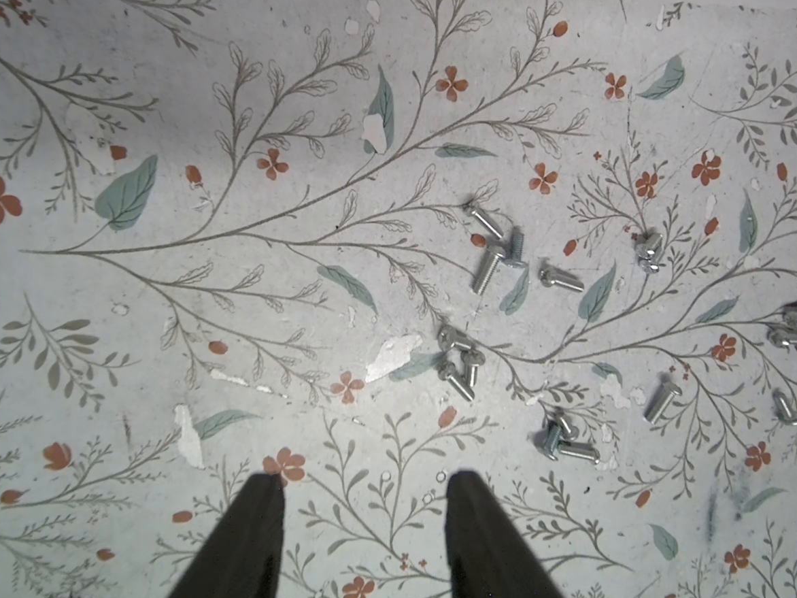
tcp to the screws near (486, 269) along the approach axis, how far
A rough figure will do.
Estimated 13cm.
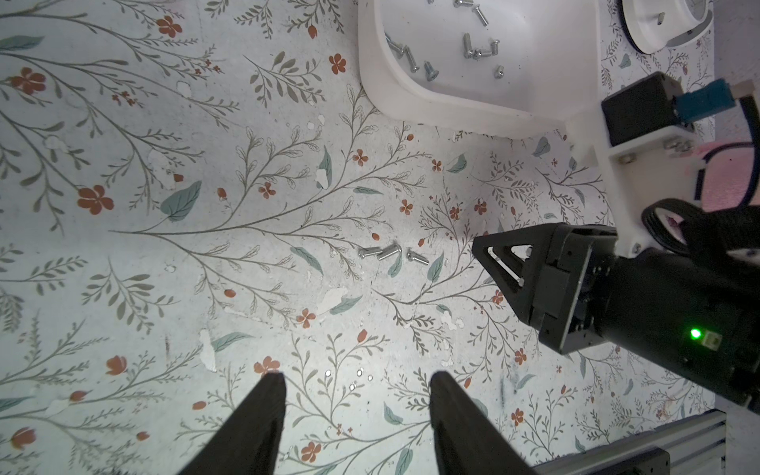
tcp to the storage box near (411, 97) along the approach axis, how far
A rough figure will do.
Estimated 16cm.
